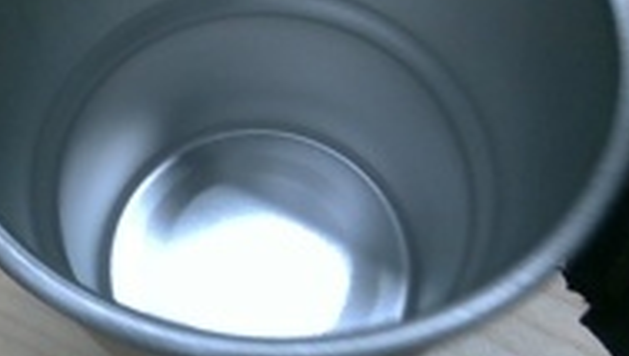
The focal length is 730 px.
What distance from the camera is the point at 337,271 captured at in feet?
0.466

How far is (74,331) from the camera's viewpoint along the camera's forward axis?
0.143 metres

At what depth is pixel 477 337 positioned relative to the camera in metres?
0.150

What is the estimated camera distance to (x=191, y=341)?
0.174 feet

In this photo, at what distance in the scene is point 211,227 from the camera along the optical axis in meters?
0.138

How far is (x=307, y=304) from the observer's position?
0.141 meters

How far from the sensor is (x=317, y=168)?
5.39 inches
